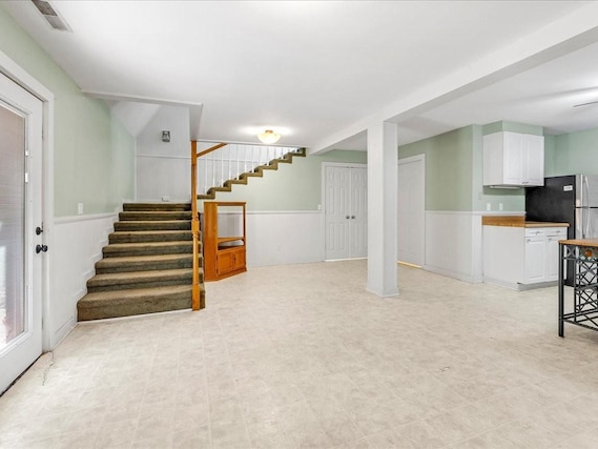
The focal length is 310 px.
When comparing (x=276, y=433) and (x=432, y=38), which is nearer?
(x=276, y=433)

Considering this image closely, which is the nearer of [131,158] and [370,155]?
[370,155]

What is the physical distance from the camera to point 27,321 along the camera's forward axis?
7.89ft

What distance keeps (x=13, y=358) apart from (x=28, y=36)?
233 cm

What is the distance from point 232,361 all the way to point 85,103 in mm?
3273

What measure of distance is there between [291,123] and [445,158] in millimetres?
2758

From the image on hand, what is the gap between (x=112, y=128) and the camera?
4.76 meters

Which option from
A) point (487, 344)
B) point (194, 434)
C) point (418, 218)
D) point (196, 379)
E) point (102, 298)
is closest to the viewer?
point (194, 434)

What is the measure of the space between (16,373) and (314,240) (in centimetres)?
531

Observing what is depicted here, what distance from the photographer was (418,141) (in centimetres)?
605

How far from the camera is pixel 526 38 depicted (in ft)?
7.66

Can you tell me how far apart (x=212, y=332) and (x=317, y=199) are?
14.3ft

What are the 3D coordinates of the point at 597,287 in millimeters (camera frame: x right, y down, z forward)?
(2776, 586, 2884)

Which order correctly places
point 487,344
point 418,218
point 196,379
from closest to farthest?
point 196,379, point 487,344, point 418,218

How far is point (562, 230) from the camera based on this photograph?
15.1ft

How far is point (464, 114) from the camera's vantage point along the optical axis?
4.34m

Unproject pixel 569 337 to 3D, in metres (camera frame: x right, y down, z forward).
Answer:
(2.44, 1.02, 2.81)

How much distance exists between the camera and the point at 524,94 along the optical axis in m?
3.57

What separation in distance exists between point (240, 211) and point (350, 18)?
4.65 m

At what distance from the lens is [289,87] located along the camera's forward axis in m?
3.37

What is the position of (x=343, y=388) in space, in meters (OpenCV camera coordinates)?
(0.29, 1.07, 2.05)

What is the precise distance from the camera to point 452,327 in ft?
10.0

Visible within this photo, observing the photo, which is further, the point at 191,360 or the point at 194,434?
the point at 191,360
